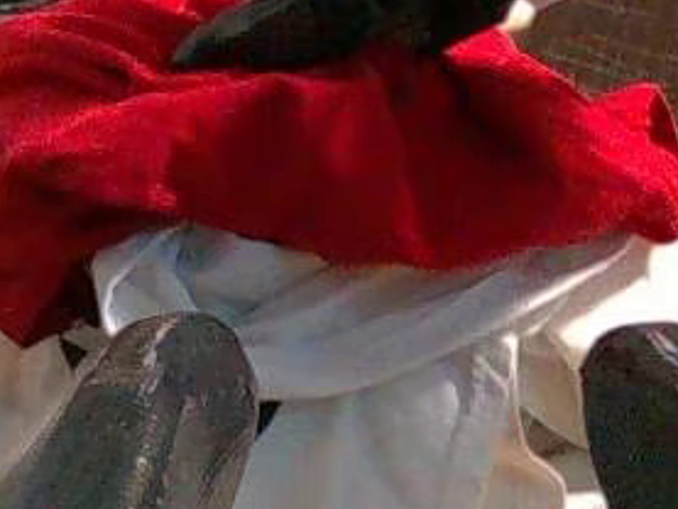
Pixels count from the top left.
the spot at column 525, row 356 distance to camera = 13.3 inches
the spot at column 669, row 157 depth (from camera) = 13.8 inches
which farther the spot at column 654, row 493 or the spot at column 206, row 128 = The spot at column 206, row 128
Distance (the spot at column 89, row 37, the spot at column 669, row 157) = 8.0 inches
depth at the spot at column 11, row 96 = 13.3 inches
